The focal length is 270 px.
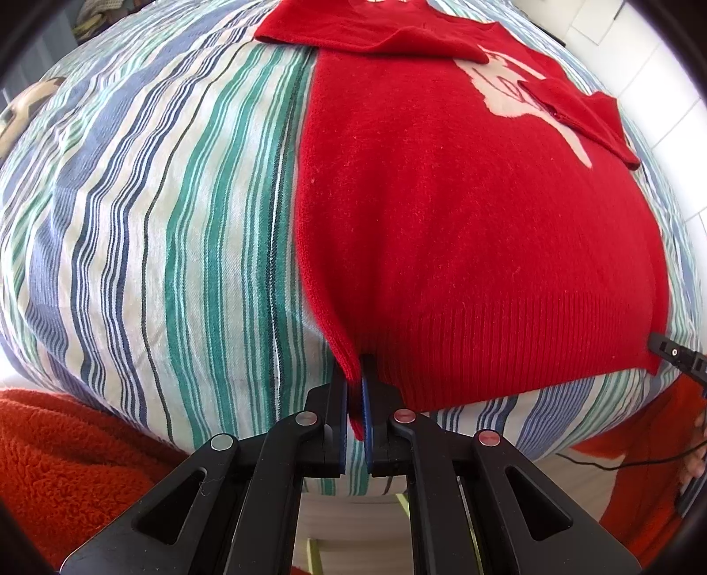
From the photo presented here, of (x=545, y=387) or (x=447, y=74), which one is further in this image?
(x=447, y=74)

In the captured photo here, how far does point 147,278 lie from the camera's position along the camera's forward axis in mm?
95

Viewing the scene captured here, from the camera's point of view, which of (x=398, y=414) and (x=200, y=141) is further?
(x=200, y=141)

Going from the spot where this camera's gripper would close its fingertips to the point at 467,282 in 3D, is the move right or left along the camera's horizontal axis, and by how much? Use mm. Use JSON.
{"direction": "right", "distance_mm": 48}

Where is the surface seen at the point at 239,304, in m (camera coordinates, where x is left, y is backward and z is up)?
(0.042, -0.099, -0.004)

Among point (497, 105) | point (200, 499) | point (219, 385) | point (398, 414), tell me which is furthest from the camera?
point (497, 105)

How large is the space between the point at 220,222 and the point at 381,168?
0.072m

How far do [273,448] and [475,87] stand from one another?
237 mm

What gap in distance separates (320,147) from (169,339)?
106 mm

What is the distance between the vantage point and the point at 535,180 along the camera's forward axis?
0.113m

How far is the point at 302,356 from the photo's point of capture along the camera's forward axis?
10.3cm

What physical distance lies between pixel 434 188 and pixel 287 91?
0.107 m

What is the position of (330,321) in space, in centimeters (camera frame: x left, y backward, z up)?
(0.7, -9.8, -1.0)

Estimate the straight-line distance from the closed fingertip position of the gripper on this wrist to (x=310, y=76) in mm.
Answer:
178

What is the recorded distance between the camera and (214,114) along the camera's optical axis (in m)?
0.118

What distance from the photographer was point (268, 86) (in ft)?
0.420

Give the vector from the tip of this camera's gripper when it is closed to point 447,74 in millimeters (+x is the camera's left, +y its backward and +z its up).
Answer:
(-73, -13, 196)

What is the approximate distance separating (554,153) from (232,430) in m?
0.244

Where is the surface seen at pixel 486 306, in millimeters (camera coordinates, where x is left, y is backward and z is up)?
(-56, -102, -6)

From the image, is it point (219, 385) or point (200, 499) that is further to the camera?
point (219, 385)

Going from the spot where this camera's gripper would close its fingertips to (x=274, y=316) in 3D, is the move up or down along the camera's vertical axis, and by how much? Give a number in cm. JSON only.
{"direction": "up", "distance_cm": 2.6}

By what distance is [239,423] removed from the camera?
10.5cm

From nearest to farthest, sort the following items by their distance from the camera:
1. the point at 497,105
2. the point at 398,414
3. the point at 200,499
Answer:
the point at 200,499 < the point at 398,414 < the point at 497,105

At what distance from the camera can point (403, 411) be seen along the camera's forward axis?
0.254 feet

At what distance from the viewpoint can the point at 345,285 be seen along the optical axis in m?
0.102

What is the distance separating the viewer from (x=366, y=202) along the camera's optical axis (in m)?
0.106

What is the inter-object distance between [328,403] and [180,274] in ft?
0.254
